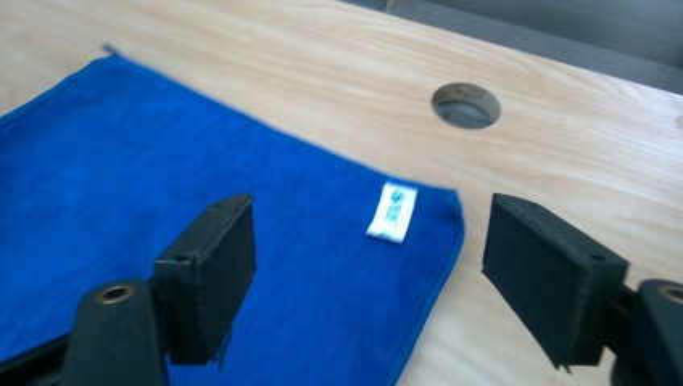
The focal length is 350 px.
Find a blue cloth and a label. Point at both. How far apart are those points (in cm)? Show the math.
Blue cloth: pixel (126, 150), depth ≈ 23.5 cm
Label: pixel (390, 224), depth ≈ 19.6 cm
Difference across the image ≈ 17.8 cm
Depth difference = 23.5 - 19.6 = 3.9 cm
Total distance = √(difference across the image² + depth difference²) = √(17.8² + 3.9²) = 18.2 cm
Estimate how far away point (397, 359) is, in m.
0.157
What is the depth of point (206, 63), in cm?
28.9
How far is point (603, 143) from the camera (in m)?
0.234
